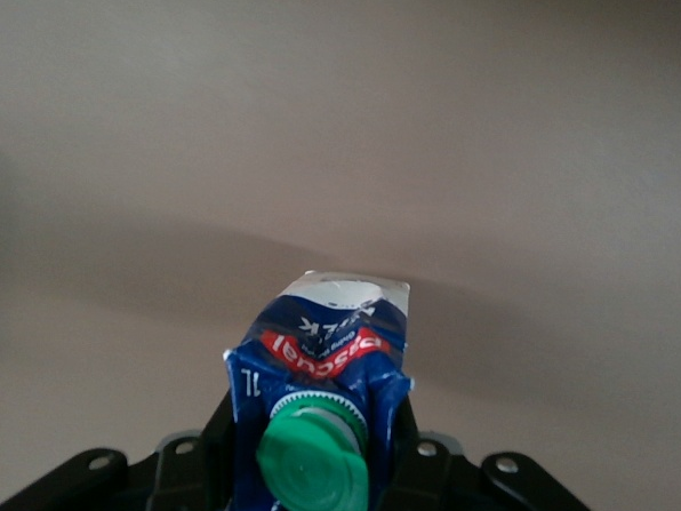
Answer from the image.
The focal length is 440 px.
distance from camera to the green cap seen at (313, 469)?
Approximately 11.7 cm.
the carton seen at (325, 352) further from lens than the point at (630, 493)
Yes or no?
No.
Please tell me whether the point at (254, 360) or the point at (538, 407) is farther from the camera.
The point at (538, 407) is the more distant one.
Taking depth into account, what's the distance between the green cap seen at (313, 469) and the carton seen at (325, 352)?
Just about 4.0 cm.
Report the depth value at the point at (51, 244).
40.7 cm, roughly.
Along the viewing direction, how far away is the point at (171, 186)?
About 39.2 cm from the camera.
